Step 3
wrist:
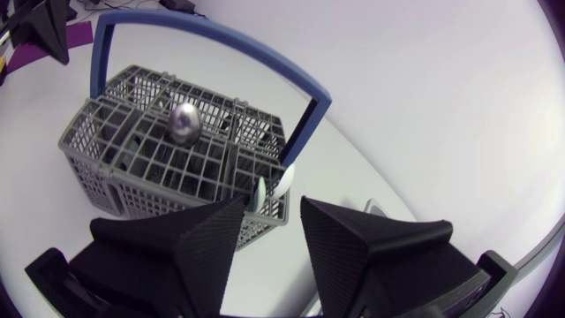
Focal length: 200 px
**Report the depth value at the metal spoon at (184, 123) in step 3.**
about 143 mm

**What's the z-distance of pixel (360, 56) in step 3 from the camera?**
about 517 mm

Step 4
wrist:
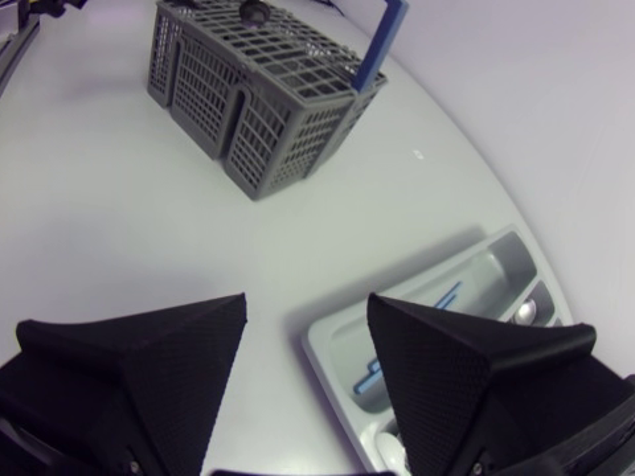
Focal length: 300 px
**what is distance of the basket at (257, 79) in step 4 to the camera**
about 192 mm

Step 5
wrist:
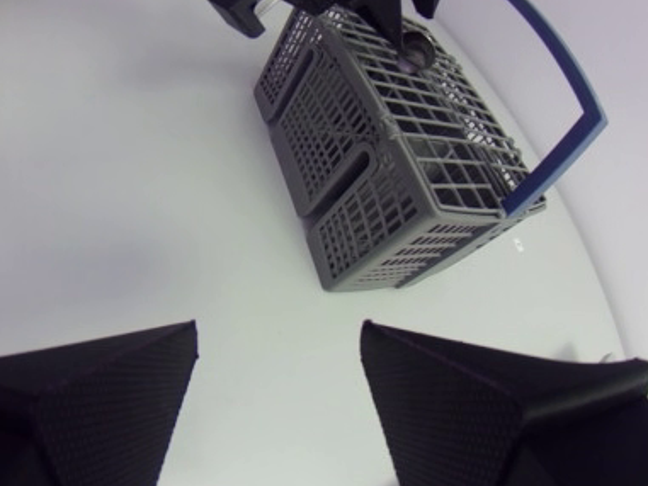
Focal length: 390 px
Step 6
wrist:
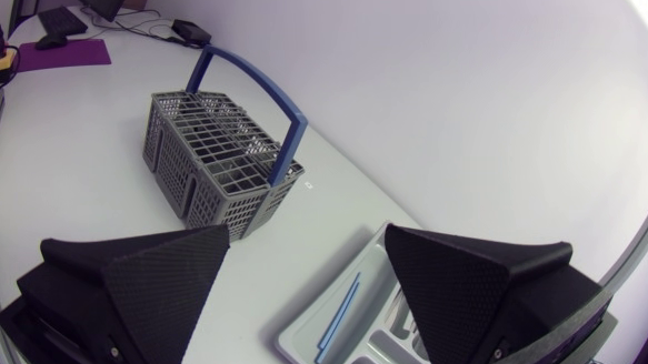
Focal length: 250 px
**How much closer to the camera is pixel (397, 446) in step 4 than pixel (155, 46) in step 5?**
120 mm

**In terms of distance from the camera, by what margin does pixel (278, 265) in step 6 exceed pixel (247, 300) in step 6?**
about 72 mm

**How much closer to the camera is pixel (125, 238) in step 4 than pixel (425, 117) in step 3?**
255 mm

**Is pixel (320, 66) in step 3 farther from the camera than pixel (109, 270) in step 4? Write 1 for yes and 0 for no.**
1

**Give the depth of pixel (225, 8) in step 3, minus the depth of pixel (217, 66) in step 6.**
-109 mm

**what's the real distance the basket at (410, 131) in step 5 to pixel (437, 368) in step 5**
about 175 mm

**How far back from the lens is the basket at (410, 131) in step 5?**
about 219 mm

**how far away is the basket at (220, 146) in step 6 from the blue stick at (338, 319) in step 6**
about 290 mm

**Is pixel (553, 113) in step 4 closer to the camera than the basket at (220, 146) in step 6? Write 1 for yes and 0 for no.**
0

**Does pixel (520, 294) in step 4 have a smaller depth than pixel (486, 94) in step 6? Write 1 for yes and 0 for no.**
1

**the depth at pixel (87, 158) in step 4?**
about 216 mm

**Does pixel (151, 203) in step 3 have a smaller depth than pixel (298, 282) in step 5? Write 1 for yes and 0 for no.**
1

